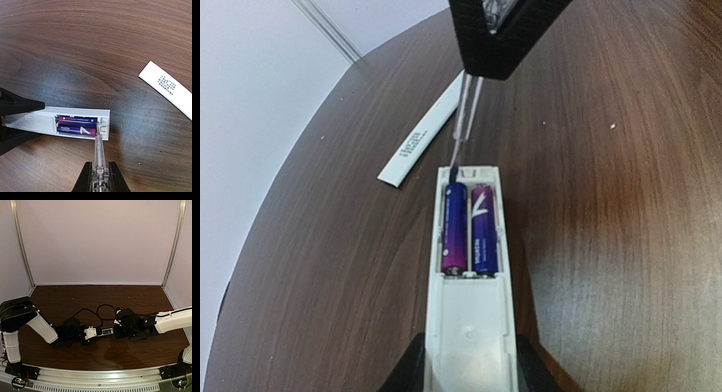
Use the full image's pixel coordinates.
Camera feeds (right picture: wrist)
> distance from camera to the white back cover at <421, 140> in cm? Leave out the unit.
20.5
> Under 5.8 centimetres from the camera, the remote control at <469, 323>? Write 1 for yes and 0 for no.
0
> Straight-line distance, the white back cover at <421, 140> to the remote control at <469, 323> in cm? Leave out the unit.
15.5
